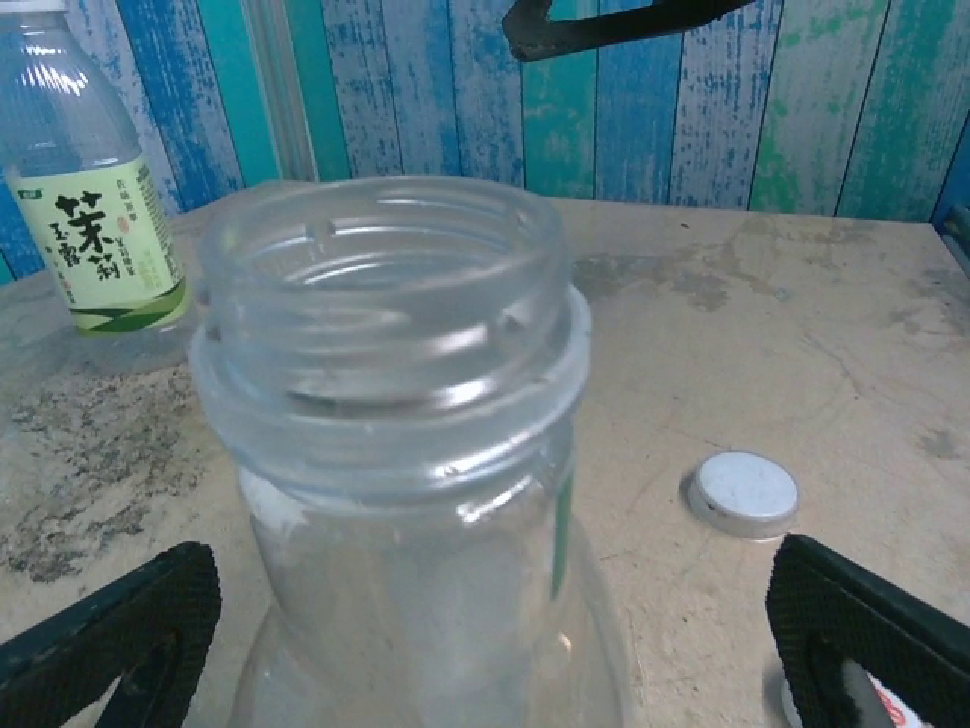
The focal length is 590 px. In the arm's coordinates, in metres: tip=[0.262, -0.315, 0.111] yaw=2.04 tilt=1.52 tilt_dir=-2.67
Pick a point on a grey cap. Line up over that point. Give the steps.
Grey cap: pixel (743, 493)
Spot straight below the gripper: below the image
Offset right in the image ≈ 0.093 m
Offset up in the image ≈ 0.109 m
Image right, in the arm's axes = (cos(yaw), sin(yaw)) = (cos(2.04), sin(2.04)) = (-0.452, 0.892)
Image up, in the arm's axes = (-sin(yaw), cos(yaw)) = (-0.892, -0.452)
Move = offset right * image right + offset up * image up = 0.093 * (-0.452, 0.892) + 0.109 * (-0.892, -0.452) = (-0.139, 0.034) m
Goal = tip + move = (0.262, -0.315) + (-0.139, 0.034) = (0.123, -0.281) m
Distance to move = sqrt((-0.139)^2 + 0.034^2) = 0.143 m
Already lined up (within 0.02 m)? 0.143 >= 0.02, so no
